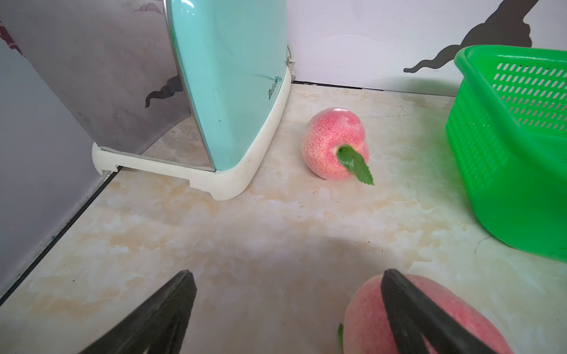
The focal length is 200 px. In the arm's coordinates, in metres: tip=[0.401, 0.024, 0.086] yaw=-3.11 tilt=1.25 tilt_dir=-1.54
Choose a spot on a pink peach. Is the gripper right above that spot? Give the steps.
Pink peach: at (335, 128)
Going straight down, the gripper lands at: (283, 317)
Gap right in the image ~ 0.047 m
Gap up in the image ~ 0.127 m
Image right, in the arm's axes = (cos(yaw), sin(yaw)) = (cos(-3.11), sin(-3.11)) = (-1.000, -0.032)
Image up, in the arm's axes = (-sin(yaw), cos(yaw)) = (0.032, -1.000)
Move = gap right * image right + gap up * image up = 0.047 * (-1.000, -0.032) + 0.127 * (0.032, -1.000) = (-0.043, -0.129) m
Goal = tip + move = (0.401, 0.024) + (-0.043, -0.129) = (0.358, -0.105) m
Distance to move = sqrt((-0.043)**2 + (-0.129)**2) = 0.136 m
Lined up (within 0.02 m)? 0.136 >= 0.02, so no
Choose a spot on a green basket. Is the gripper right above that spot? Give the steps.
Green basket: at (506, 123)
Going straight down, the gripper lands at: (283, 317)
Gap right in the image ~ 0.166 m
Gap up in the image ~ 0.097 m
Image right, in the arm's axes = (cos(yaw), sin(yaw)) = (cos(-3.11), sin(-3.11)) = (-1.000, -0.032)
Image up, in the arm's axes = (-sin(yaw), cos(yaw)) = (0.032, -1.000)
Move = gap right * image right + gap up * image up = 0.166 * (-1.000, -0.032) + 0.097 * (0.032, -1.000) = (-0.163, -0.102) m
Goal = tip + move = (0.401, 0.024) + (-0.163, -0.102) = (0.238, -0.078) m
Distance to move = sqrt((-0.163)**2 + (-0.102)**2) = 0.192 m
Lined up (within 0.02 m)? 0.192 >= 0.02, so no
